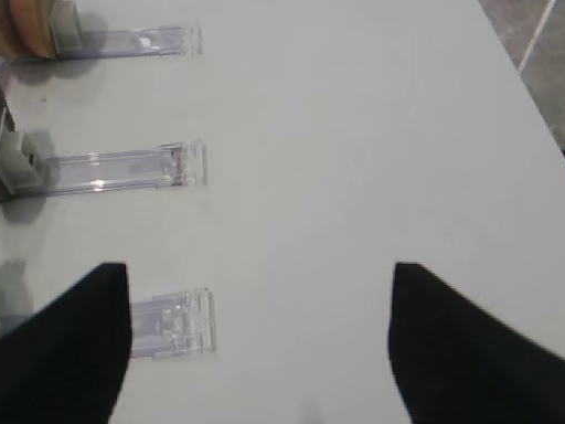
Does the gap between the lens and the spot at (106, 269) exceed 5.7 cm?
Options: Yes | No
Yes
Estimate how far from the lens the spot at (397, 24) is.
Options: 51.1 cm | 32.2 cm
51.1 cm
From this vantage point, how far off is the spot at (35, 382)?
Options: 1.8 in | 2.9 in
2.9 in
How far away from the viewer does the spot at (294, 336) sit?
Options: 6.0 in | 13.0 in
13.0 in
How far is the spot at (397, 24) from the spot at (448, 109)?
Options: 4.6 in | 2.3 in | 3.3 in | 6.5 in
4.6 in
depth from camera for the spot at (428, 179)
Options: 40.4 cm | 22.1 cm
40.4 cm
